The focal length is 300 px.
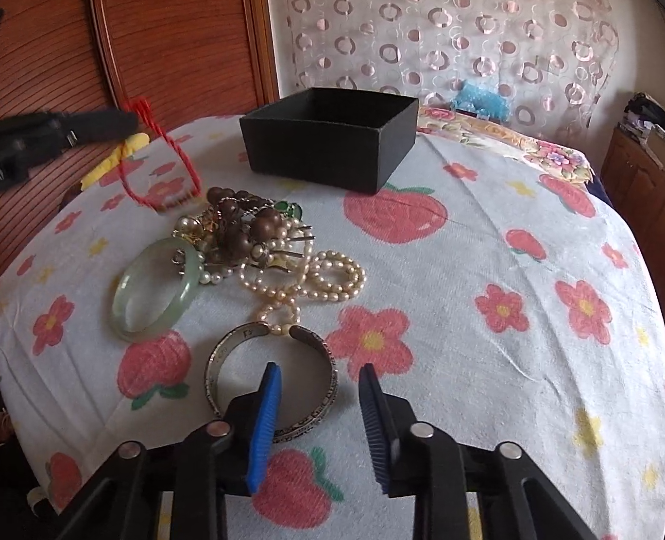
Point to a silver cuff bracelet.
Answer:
(330, 380)

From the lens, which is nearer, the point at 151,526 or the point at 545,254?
the point at 151,526

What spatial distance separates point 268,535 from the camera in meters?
0.080

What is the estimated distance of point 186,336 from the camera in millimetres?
146

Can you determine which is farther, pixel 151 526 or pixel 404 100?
pixel 404 100

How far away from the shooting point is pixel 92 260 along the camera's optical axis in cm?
20.0

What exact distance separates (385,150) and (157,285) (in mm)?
188

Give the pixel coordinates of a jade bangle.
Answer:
[154,288]

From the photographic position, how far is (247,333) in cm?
14.2

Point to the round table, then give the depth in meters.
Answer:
[540, 263], 0.176 meters

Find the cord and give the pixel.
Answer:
[154, 166]

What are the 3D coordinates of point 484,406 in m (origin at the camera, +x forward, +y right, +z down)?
(0.114, 0.071, 0.061)

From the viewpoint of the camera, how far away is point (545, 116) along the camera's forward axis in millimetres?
1377

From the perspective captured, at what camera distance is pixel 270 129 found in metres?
0.225

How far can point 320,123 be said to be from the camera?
203 mm

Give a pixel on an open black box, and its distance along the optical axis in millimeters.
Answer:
[329, 135], 207 millimeters

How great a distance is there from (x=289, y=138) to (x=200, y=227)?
4.06 inches

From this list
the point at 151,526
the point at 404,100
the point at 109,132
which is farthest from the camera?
the point at 404,100

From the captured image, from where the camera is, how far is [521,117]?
148.6 centimetres

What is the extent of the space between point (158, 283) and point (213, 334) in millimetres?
65

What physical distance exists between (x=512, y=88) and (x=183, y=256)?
212.4 cm

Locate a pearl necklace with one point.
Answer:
(317, 278)

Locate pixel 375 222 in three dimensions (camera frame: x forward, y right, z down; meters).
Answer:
(0.206, 0.030, -0.034)
